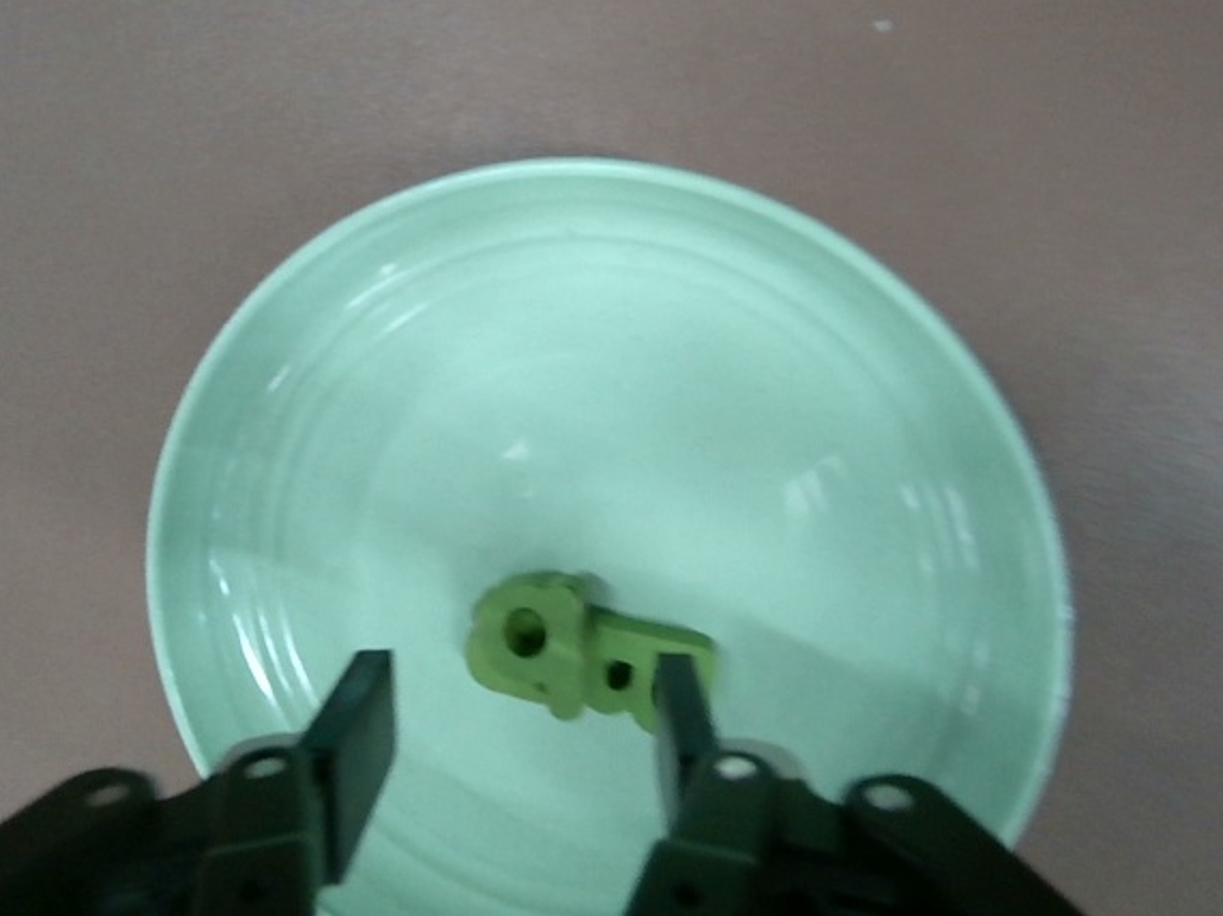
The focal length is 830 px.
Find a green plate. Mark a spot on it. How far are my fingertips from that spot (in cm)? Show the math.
Where the fingertips would meet: pixel (521, 724), depth ≈ 16.4 cm
Green plate: pixel (625, 374), depth ≈ 19.0 cm
Forward = object depth - fingertip depth = 19.0 - 16.4 = 2.6 cm
Right of the fingertips ≈ 2.2 cm
Down from the fingertips ≈ -7.0 cm
Total distance = √(forward² + right² + down²) = √(2.6² + 2.2² + (-7.0)²) = 7.8 cm
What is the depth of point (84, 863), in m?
0.097
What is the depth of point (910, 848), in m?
0.097
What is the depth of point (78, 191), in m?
0.210
